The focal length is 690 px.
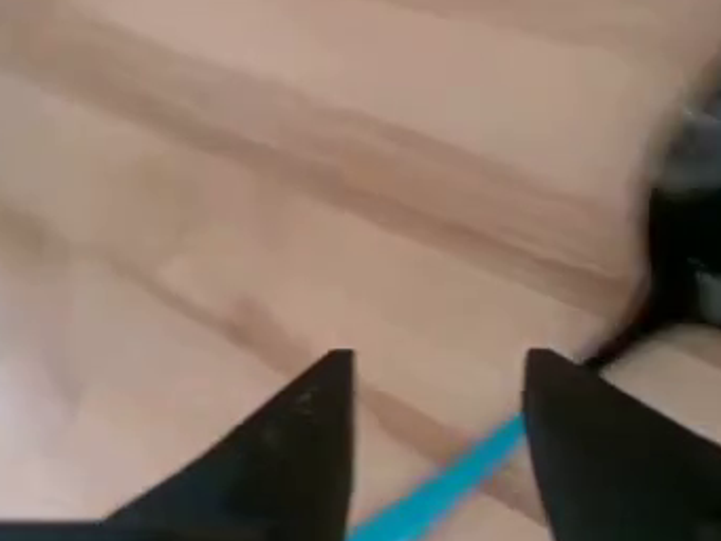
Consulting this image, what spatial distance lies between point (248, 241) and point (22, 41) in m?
0.127

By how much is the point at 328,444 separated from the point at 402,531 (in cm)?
10.6

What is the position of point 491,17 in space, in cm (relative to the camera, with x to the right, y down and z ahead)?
(2.7, -5.1, 13.8)

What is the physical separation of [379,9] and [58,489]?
0.723 feet

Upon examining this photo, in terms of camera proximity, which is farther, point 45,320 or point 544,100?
point 45,320

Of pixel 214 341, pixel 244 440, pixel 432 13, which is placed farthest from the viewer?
pixel 214 341

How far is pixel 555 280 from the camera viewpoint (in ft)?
0.450

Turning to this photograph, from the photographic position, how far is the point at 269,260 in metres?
0.184

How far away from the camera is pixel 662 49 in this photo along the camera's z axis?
11.9 cm

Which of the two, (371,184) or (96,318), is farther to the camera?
(96,318)

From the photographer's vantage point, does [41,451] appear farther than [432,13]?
Yes

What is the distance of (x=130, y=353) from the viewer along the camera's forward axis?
0.228 m

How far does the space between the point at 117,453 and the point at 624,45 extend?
0.205m

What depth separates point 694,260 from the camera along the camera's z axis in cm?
12.1

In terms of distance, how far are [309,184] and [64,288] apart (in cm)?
12.2

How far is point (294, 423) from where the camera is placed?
7.8 centimetres

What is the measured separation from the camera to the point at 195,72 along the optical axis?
0.629 feet

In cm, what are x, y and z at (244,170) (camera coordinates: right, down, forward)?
(-3.1, -2.7, 18.5)

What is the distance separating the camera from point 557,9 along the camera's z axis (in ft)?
0.426

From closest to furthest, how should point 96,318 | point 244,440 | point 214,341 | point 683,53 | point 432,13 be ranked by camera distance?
1. point 244,440
2. point 683,53
3. point 432,13
4. point 214,341
5. point 96,318

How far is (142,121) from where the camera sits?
20.8 centimetres

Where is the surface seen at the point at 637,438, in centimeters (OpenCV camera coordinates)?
(3.0, 1.8, 7.3)

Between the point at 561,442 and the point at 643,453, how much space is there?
19mm
